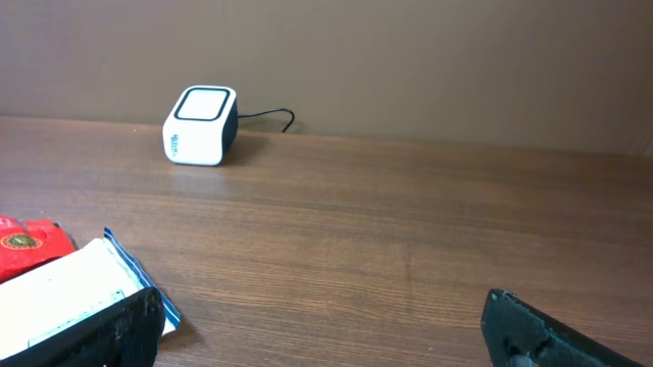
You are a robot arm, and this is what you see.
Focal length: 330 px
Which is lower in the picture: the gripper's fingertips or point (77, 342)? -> point (77, 342)
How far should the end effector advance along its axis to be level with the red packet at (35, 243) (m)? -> 0.180 m
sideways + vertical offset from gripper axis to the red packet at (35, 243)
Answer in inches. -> left by 10.6 in, down by 4.2 in
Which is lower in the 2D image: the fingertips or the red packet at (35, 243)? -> the fingertips
